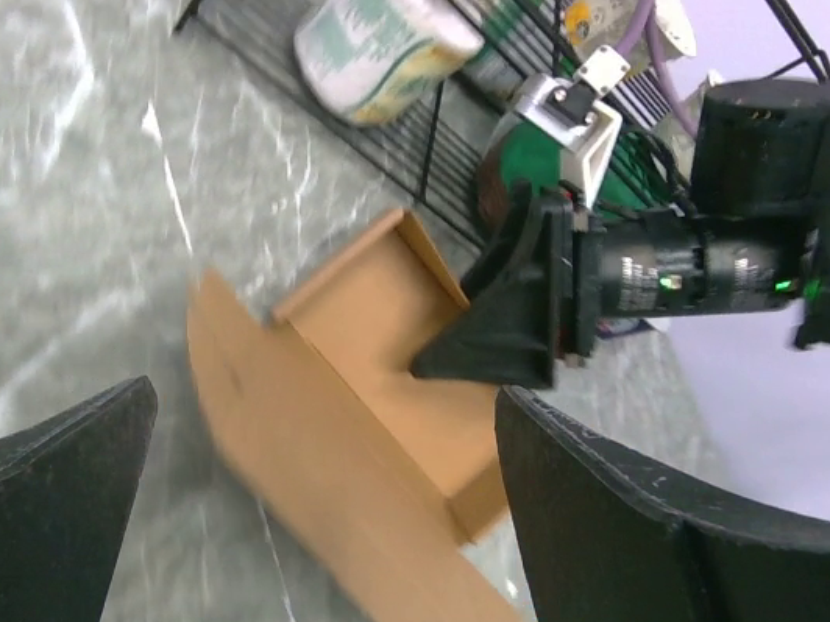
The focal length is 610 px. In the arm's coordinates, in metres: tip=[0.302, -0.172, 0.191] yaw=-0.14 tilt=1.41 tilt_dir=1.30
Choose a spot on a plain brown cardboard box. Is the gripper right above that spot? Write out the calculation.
Plain brown cardboard box: at (373, 459)
Spot straight below the gripper: (92, 504)
Offset right in the image ≈ 0.130 m
Offset up in the image ≈ 0.036 m
Image right, in the arm's axes = (cos(yaw), sin(yaw)) = (cos(-0.14), sin(-0.14)) = (0.990, -0.140)
Image up, in the arm's axes = (-sin(yaw), cos(yaw)) = (0.140, 0.990)
Move = offset right * image right + offset up * image up = 0.130 * (0.990, -0.140) + 0.036 * (0.140, 0.990) = (0.134, 0.017) m
Target = tip + move = (0.302, -0.172) + (0.134, 0.017) = (0.436, -0.155) m
Length of the move = sqrt(0.134^2 + 0.017^2) = 0.135 m
Lined up (within 0.02 m)? 0.135 >= 0.02, so no
